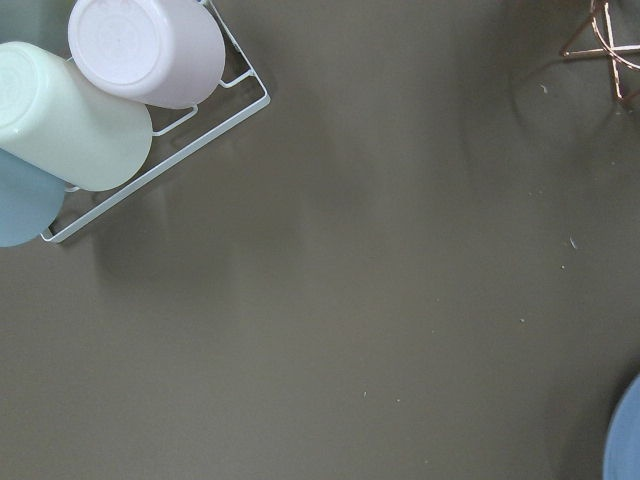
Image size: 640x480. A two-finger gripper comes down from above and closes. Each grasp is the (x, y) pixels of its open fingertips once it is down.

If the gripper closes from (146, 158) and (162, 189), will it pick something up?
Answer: Yes

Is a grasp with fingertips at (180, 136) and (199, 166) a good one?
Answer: Yes

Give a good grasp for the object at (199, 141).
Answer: [[152, 159], [165, 183]]

